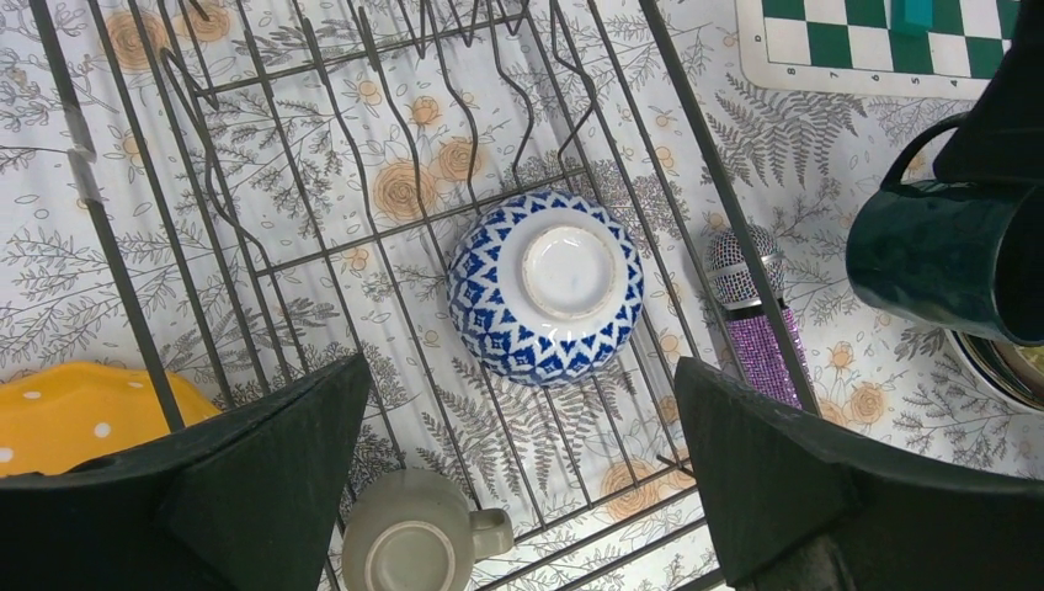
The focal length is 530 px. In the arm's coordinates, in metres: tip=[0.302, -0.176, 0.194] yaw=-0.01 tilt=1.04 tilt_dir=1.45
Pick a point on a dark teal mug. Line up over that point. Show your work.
Dark teal mug: pixel (944, 255)
Going straight down, the gripper lands at: (463, 376)
Offset right in the picture: about 0.233 m
Offset up in the picture: about 0.061 m
Picture right, in the arm's axes = (cos(yaw), sin(yaw)) = (cos(-0.01), sin(-0.01)) = (1.000, -0.010)
Picture up, in the arm's axes = (-sin(yaw), cos(yaw)) = (0.010, 1.000)
Move = offset right * picture right + offset up * picture up = 0.233 * (1.000, -0.010) + 0.061 * (0.010, 1.000) = (0.234, 0.059) m
New position = tip + move = (0.302, -0.176) + (0.234, 0.059) = (0.536, -0.117) m
Length of the move = sqrt(0.234^2 + 0.059^2) = 0.241 m
Lined up before moving (within 0.02 m)? 0.241 >= 0.02, so no
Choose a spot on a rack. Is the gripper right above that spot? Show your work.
Rack: pixel (285, 148)
Going straight down, the gripper lands at: (463, 376)
Offset right in the picture: about -0.113 m
Offset up in the picture: about 0.137 m
Picture right, in the arm's axes = (cos(yaw), sin(yaw)) = (cos(-0.01), sin(-0.01)) = (1.000, -0.010)
Picture up, in the arm's axes = (-sin(yaw), cos(yaw)) = (0.010, 1.000)
Move = offset right * picture right + offset up * picture up = -0.113 * (1.000, -0.010) + 0.137 * (0.010, 1.000) = (-0.112, 0.138) m
New position = tip + move = (0.302, -0.176) + (-0.112, 0.138) = (0.190, -0.038) m
Length of the move = sqrt((-0.112)^2 + 0.138^2) = 0.178 m
Lined up (within 0.02 m)? 0.178 >= 0.02, so no
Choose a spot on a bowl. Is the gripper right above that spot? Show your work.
Bowl: pixel (546, 282)
Going straight down, the gripper lands at: (463, 376)
Offset right in the picture: about 0.033 m
Offset up in the picture: about 0.045 m
Picture right, in the arm's axes = (cos(yaw), sin(yaw)) = (cos(-0.01), sin(-0.01)) = (1.000, -0.010)
Picture up, in the arm's axes = (-sin(yaw), cos(yaw)) = (0.010, 1.000)
Move = offset right * picture right + offset up * picture up = 0.033 * (1.000, -0.010) + 0.045 * (0.010, 1.000) = (0.033, 0.045) m
New position = tip + move = (0.302, -0.176) + (0.033, 0.045) = (0.335, -0.131) m
Length of the move = sqrt(0.033^2 + 0.045^2) = 0.056 m
Lined up (within 0.02 m)? 0.056 >= 0.02, so no
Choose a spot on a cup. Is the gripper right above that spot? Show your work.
Cup: pixel (419, 541)
Going straight down, the gripper lands at: (463, 376)
Offset right in the picture: about -0.024 m
Offset up in the picture: about -0.074 m
Picture right, in the arm's axes = (cos(yaw), sin(yaw)) = (cos(-0.01), sin(-0.01)) = (1.000, -0.010)
Picture up, in the arm's axes = (-sin(yaw), cos(yaw)) = (0.010, 1.000)
Move = offset right * picture right + offset up * picture up = -0.024 * (1.000, -0.010) + (-0.074) * (0.010, 1.000) = (-0.025, -0.074) m
New position = tip + move = (0.302, -0.176) + (-0.025, -0.074) = (0.277, -0.250) m
Length of the move = sqrt((-0.025)^2 + (-0.074)^2) = 0.078 m
Lined up (within 0.02 m)? 0.078 >= 0.02, so no
